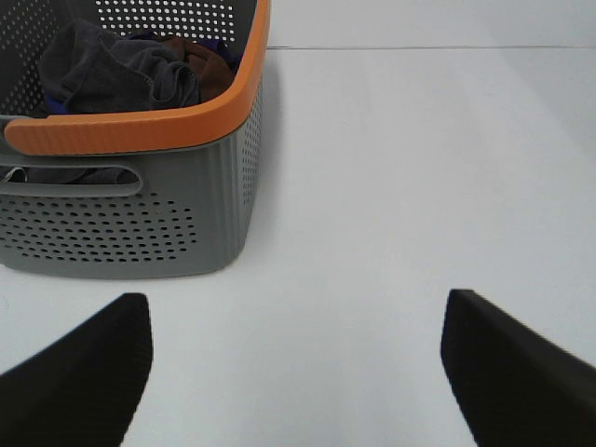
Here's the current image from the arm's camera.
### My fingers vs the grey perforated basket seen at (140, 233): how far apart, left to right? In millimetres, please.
left: 120 millimetres

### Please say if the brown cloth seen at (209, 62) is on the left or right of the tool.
left

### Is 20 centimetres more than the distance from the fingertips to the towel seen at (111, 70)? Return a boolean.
false

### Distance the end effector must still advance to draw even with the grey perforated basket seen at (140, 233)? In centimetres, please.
23.1 centimetres

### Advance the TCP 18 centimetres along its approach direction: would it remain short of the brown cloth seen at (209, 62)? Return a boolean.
true

